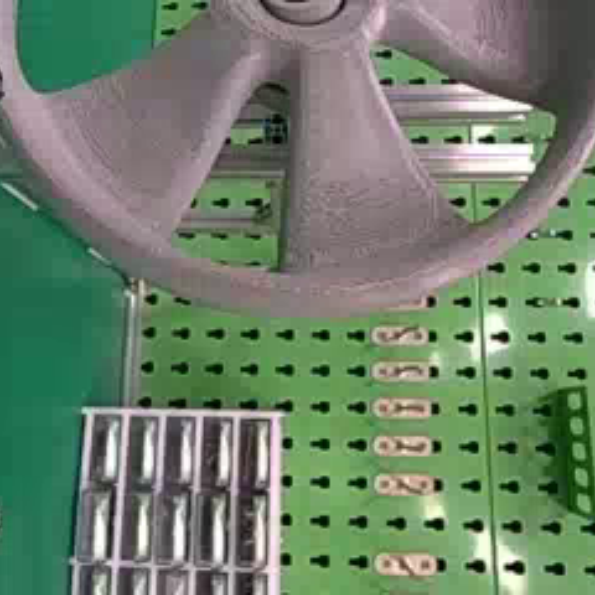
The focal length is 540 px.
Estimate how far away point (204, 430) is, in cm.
59.4
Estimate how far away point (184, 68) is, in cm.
23.3
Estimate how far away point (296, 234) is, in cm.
23.5
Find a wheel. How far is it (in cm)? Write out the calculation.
Location: (120, 137)
Edge pixels: (23, 158), (583, 158)
Size in the image = 583 - 23 = 560 px
Real size ≈ 22.7 cm
Distance = focal length · real size / size in the image = 540 · 22.7 / 560 = 21.9 cm
